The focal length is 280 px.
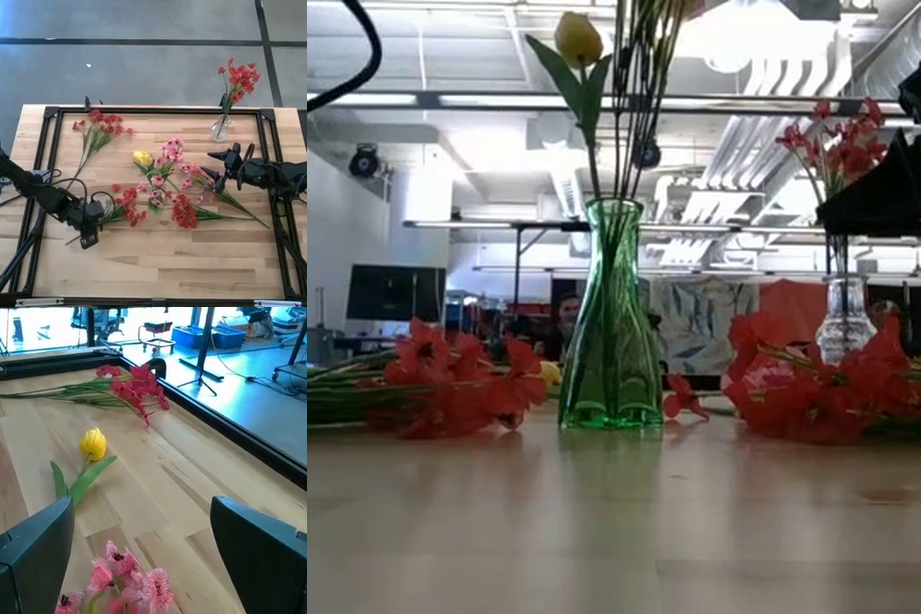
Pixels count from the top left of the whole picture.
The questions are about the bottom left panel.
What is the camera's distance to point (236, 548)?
92 mm

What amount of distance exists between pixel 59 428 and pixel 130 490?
17.8 cm

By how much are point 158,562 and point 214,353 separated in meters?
4.140

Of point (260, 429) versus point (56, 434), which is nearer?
point (56, 434)

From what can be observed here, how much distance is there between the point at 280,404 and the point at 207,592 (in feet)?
9.546

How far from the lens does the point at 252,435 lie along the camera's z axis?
445 millimetres

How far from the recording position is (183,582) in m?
0.252

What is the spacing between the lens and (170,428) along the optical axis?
472 mm

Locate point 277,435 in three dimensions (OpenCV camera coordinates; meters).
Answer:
(0.961, -0.191, 2.316)

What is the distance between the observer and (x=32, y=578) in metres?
0.065

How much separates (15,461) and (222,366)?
3644 mm

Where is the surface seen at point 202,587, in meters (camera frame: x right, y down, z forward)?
(0.042, 0.112, 0.250)

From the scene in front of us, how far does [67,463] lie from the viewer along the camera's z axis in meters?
0.368

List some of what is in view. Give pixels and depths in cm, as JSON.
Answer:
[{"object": "pink bloom", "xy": [116, 571], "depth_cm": 23.3}]

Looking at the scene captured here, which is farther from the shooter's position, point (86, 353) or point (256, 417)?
point (256, 417)

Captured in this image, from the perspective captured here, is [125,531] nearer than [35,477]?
Yes

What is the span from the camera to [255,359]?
13.039 feet

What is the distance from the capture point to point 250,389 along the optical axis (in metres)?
3.114
